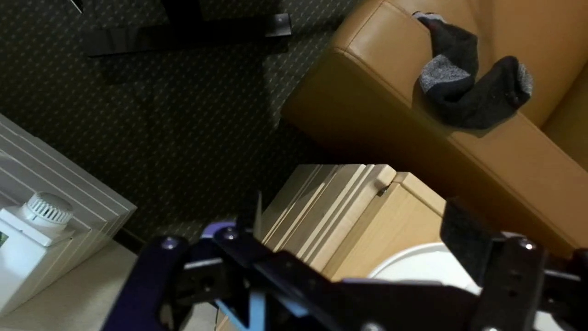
Operator: quick q: pixel (169, 232) farther from cam than pixel (438, 174)?
Robot: yes
Operator: For pixel (289, 283) and pixel (459, 236), which is farther from the camera?
Robot: pixel (459, 236)
Operator: Please give distance of pixel (289, 283) from pixel (134, 49).
Robot: 113.8 centimetres
